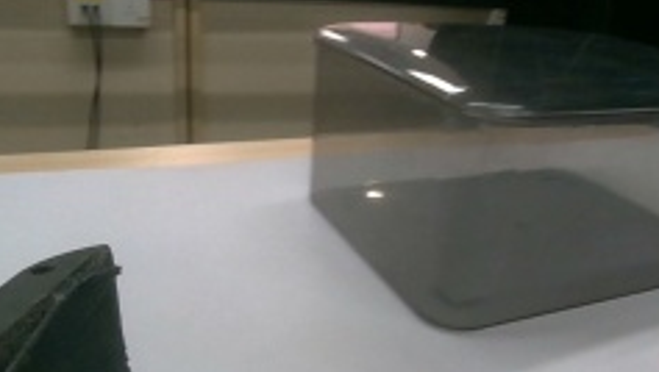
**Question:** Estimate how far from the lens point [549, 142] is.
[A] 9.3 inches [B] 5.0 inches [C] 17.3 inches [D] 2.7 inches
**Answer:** A

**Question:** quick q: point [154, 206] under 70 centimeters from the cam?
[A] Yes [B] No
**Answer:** A

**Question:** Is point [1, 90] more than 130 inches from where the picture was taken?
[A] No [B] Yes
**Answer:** A

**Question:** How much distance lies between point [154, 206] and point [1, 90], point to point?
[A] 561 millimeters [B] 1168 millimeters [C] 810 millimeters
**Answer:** B

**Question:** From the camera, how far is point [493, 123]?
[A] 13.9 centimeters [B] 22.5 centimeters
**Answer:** B

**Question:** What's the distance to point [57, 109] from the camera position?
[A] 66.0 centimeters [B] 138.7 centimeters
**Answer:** B

